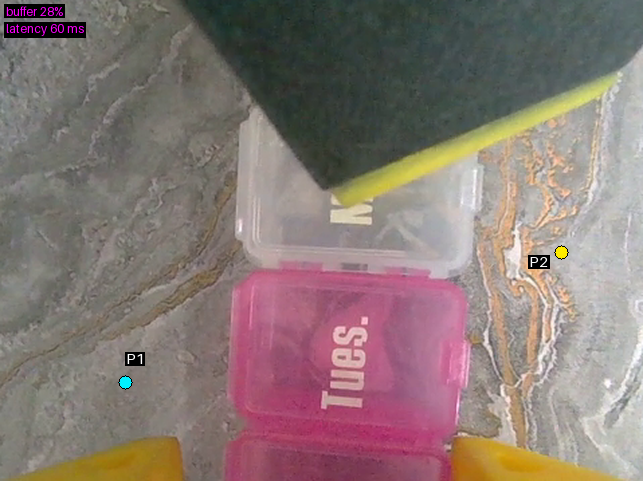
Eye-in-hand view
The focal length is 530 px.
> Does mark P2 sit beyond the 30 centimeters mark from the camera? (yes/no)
No.
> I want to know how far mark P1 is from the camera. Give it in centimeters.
11.5 centimeters.
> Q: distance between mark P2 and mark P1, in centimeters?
9.8 centimeters.
